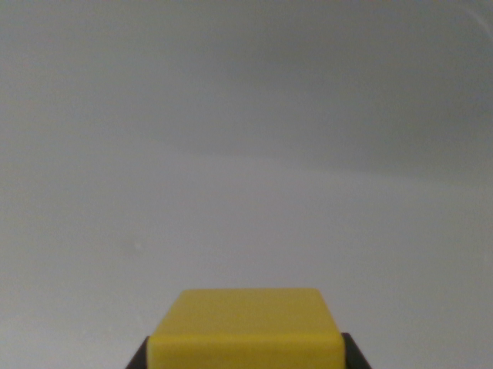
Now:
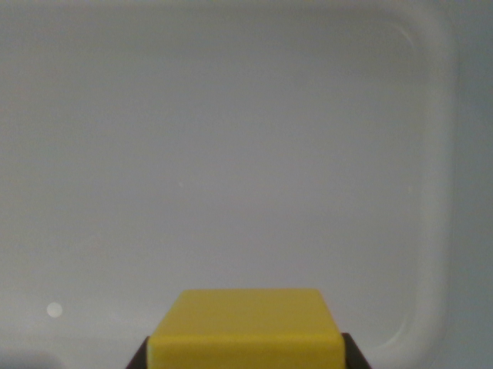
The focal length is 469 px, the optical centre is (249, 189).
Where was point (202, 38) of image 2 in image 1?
[170, 22]
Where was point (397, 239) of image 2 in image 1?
[467, 333]
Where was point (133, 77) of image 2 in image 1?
[64, 80]
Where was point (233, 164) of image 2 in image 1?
[215, 214]
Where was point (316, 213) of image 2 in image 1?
[342, 291]
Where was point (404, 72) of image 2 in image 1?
[481, 77]
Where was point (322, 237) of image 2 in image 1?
[351, 327]
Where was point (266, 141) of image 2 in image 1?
[266, 179]
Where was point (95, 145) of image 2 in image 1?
[7, 184]
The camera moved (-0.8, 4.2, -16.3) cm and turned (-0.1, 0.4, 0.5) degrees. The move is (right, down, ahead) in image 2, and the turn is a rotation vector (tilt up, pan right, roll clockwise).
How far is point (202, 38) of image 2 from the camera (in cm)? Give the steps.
Same point in image 1: (170, 22)
Lens distortion: small
Without the rotation = (170, 22) rotated by (0.1, -0.4, -0.5) degrees = (165, 22)
Shift in x = 165 - 202 = -37 px
Pixels from centre = 165 - 249 = -84 px
Depth = (focal length * move right - pixels from centre * move ahead) / shift = (469 * (-0.8) - (-84) * (-16.3)) / (-37) = (-375.2 - 1369.2) / (-37) = -1744.4 / (-37) = 47.1 cm
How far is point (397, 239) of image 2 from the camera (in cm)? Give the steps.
Same point in image 1: (467, 333)
Lens distortion: small
Without the rotation = (467, 333) rotated by (0.1, -0.4, -0.5) degrees = (464, 330)
Shift in y = 330 - 239 = 91 px
Pixels from centre = 330 - 189 = 141 px
Depth = (focal length * move down - pixels from centre * move ahead) / shift = (469 * 4.2 - 141 * (-16.3)) / 91 = (1969.8 - (-2298.3)) / 91 = 4268.1 / 91 = 46.9 cm
